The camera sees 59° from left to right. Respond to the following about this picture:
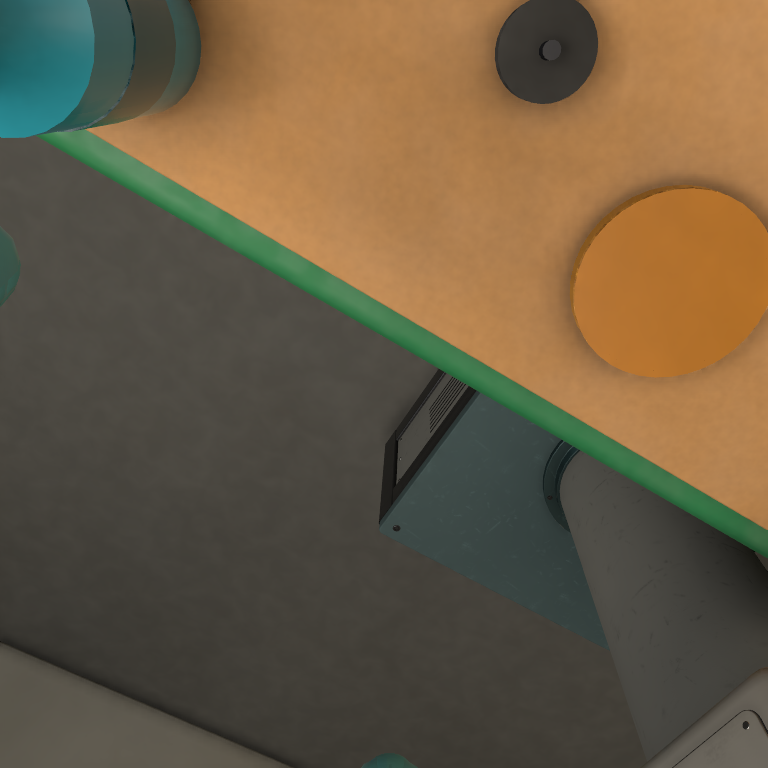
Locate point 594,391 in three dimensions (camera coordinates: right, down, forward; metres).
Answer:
(0.120, 0.004, 0.388)

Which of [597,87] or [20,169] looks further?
[20,169]

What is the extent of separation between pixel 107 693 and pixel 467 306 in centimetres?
151.6

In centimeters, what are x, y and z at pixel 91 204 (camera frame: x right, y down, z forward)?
(-46.4, -28.5, 107.8)

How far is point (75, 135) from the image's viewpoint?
0.343m

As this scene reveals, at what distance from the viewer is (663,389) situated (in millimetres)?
386

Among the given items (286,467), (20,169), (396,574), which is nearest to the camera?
(20,169)

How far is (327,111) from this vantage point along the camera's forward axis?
33.1 cm

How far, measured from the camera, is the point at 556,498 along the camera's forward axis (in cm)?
90.9

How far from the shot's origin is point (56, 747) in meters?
1.373

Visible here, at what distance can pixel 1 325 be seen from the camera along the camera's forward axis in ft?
3.849

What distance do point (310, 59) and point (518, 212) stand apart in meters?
0.126

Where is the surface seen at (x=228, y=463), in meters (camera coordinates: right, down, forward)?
(-0.291, 0.149, 1.272)

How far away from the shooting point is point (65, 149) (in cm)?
35.0

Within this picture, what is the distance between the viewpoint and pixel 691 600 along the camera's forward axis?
58.9 cm

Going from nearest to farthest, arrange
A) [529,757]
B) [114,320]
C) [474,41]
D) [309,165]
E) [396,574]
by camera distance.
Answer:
1. [474,41]
2. [309,165]
3. [114,320]
4. [396,574]
5. [529,757]

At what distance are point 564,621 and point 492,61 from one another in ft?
2.894

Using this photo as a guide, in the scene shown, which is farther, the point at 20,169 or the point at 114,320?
the point at 114,320

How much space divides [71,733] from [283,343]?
95.9 centimetres

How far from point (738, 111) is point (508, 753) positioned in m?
1.596

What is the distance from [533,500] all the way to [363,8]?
28.56 inches

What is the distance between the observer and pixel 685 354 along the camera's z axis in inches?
14.28

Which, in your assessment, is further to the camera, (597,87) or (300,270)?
(300,270)
